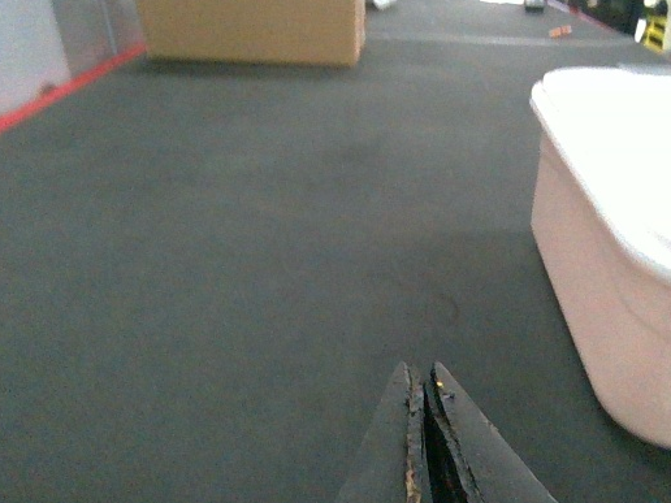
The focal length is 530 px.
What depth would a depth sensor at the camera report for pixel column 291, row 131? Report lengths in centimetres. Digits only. 80.0
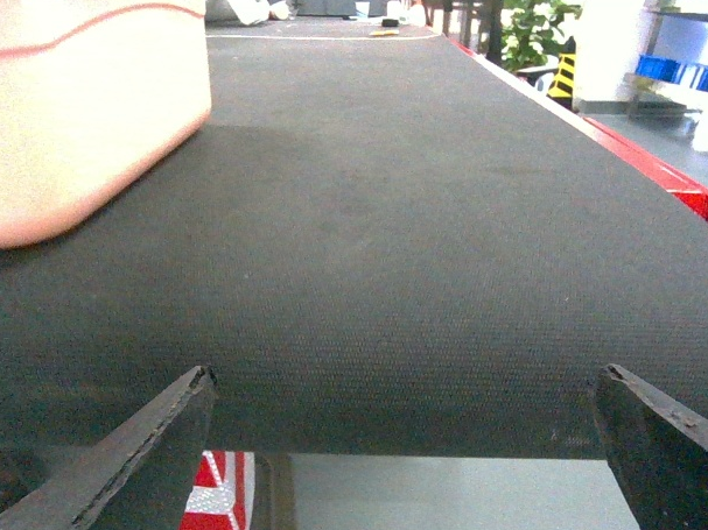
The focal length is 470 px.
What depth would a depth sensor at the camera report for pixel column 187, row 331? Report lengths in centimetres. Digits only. 21.2
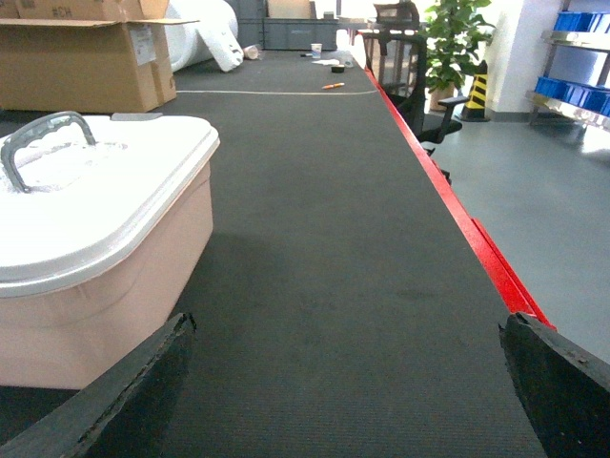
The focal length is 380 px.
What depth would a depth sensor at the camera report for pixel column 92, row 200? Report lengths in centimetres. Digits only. 29.7
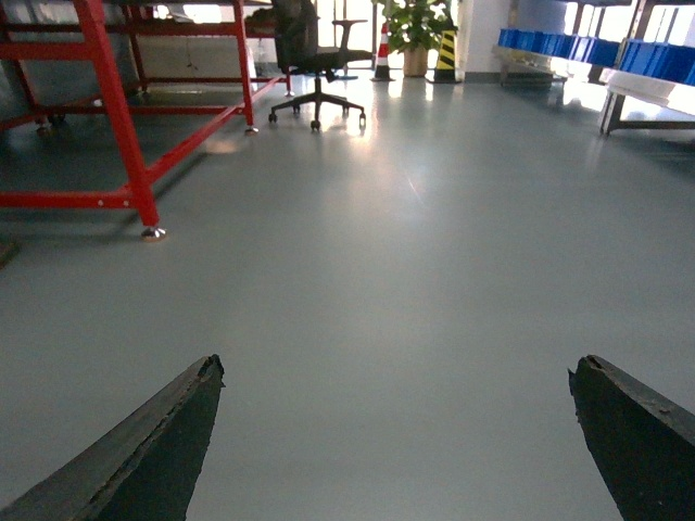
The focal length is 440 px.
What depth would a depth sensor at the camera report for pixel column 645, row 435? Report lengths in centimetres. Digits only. 7.6
